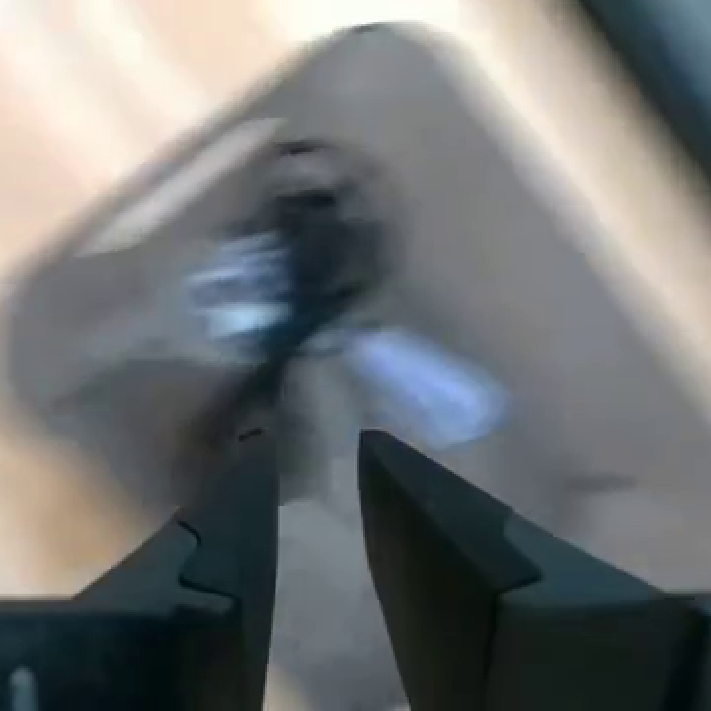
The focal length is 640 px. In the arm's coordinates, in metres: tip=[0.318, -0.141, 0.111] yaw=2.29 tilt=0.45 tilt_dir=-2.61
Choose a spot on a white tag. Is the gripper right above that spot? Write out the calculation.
White tag: at (437, 397)
Going straight down, the gripper lands at: (267, 438)
Error right in the image ≈ 0.062 m
Error up in the image ≈ 0.015 m
Image right, in the arm's axes = (cos(yaw), sin(yaw)) = (cos(2.29), sin(2.29)) = (-0.659, 0.752)
Image up, in the arm's axes = (-sin(yaw), cos(yaw)) = (-0.752, -0.659)
Move = error right * image right + error up * image up = 0.062 * (-0.659, 0.752) + 0.015 * (-0.752, -0.659) = (-0.052, 0.037) m
Target = tip + move = (0.318, -0.141) + (-0.052, 0.037) = (0.266, -0.104) m
Length of the move = sqrt((-0.052)^2 + 0.037^2) = 0.064 m
Lined up (within 0.02 m)? 0.064 >= 0.02, so no
